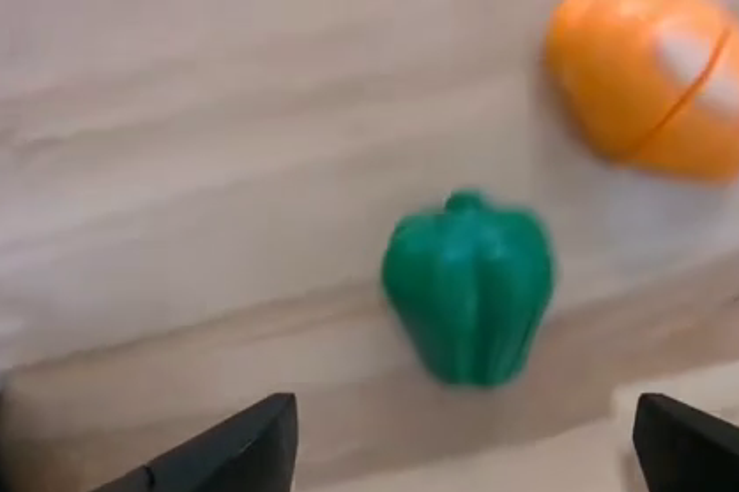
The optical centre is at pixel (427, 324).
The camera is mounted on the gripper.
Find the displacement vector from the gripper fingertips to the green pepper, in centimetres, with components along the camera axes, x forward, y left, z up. (4.1, -0.1, 2.4)
